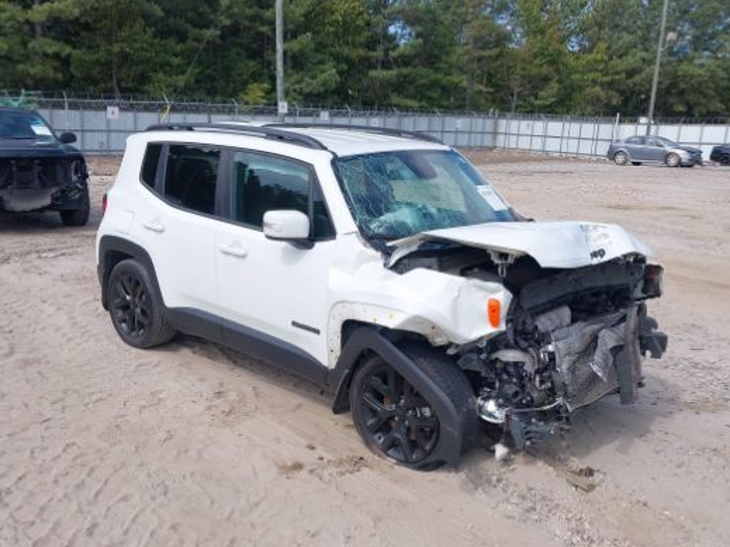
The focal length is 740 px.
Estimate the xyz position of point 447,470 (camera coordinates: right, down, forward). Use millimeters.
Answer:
(460, 1093, 4137)

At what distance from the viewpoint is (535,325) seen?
4.06 m

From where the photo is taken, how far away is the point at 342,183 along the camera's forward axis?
14.8 feet

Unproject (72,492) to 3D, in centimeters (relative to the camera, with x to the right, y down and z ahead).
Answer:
(-153, 115, 386)

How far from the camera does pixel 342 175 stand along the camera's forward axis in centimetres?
454

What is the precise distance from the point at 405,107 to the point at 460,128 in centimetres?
548

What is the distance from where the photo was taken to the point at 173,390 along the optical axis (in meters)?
5.26

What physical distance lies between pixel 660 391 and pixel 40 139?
975 cm

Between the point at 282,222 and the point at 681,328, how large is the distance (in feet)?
15.8

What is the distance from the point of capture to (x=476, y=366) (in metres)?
3.96

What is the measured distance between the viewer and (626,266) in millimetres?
4573

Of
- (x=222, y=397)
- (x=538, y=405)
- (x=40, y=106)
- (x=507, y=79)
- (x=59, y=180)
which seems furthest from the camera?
(x=507, y=79)

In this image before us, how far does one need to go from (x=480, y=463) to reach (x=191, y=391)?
7.02 feet

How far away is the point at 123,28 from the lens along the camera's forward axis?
123ft

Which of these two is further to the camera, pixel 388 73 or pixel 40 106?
pixel 388 73

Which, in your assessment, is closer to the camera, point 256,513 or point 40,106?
point 256,513

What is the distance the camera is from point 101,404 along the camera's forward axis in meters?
5.00

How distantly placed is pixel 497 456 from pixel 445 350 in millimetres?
675

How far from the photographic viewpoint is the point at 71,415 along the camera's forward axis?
481 cm

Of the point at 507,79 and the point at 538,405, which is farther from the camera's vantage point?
the point at 507,79

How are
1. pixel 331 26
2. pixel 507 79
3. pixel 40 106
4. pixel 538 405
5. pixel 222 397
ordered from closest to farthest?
pixel 538 405 < pixel 222 397 < pixel 40 106 < pixel 331 26 < pixel 507 79

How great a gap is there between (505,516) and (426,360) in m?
0.88

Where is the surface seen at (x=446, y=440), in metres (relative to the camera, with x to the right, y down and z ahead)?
(0.42, 0.87, 3.88)
